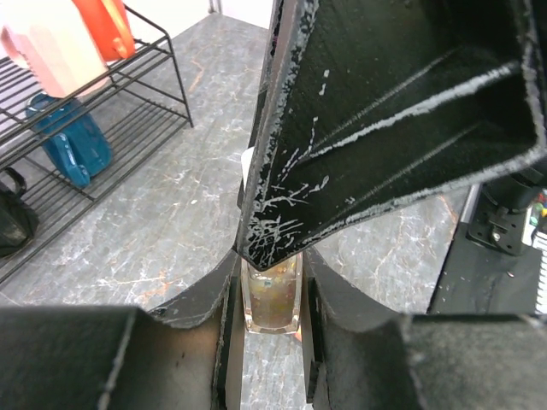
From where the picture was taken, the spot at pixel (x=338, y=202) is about 0.09 m away.
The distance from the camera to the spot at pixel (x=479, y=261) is 0.45 m.
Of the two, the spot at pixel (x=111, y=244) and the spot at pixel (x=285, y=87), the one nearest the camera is the spot at pixel (x=285, y=87).
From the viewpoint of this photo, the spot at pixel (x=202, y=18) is 0.84 m away.
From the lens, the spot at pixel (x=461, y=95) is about 0.07 m away.
